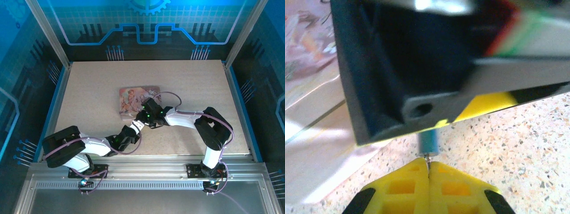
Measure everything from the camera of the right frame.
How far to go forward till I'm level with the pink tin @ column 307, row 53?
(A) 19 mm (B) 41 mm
(B)
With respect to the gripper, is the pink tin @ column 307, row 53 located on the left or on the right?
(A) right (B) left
(B)
